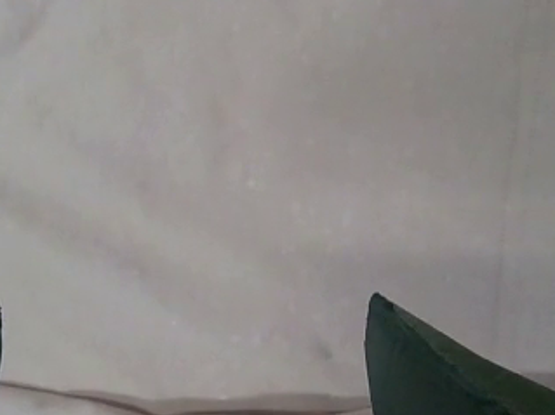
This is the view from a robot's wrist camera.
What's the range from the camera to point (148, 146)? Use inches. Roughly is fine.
around 11 inches

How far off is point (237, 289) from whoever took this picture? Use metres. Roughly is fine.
around 0.28 metres

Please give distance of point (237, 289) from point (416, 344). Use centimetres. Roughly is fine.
around 17 centimetres

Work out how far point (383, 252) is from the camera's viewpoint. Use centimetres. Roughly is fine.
around 26 centimetres

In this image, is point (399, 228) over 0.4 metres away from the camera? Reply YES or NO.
NO

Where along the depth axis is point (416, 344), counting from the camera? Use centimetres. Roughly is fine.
around 12 centimetres

